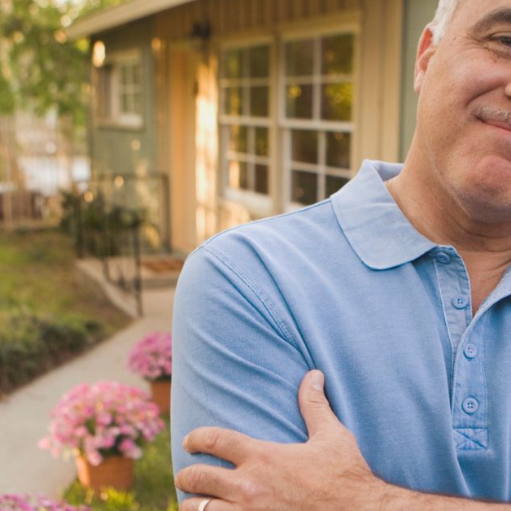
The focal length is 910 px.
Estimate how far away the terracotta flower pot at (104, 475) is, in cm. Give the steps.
Opposite edges: (76, 473), (133, 474)
Real size ≈ 29.2 cm
Apparent size = √((133 - 76)² + (474 - 473)²) = 57 px
Distance from the camera = focal length · real size / apparent size = 910 · 29.2 / 57 = 466.2 cm
